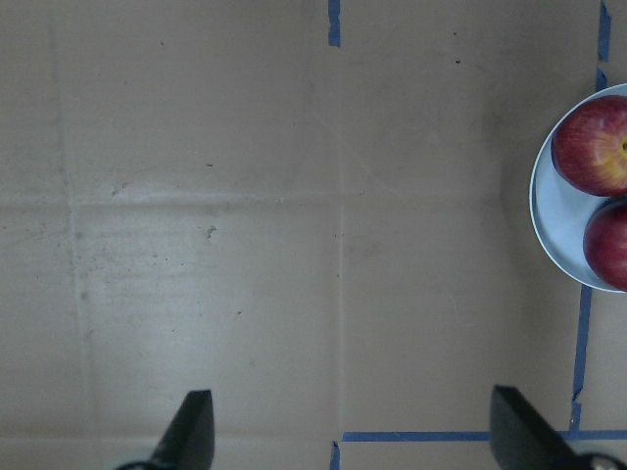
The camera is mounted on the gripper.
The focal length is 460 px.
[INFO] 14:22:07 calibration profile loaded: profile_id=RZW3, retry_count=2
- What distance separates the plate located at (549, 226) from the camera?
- 0.409 meters.
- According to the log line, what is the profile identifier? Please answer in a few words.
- RZW3
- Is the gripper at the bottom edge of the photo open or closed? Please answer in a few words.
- It is open.
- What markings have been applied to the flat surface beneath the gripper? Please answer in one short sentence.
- Strips of blue tape form straight lines on the surface.
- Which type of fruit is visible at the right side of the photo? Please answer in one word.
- Apples
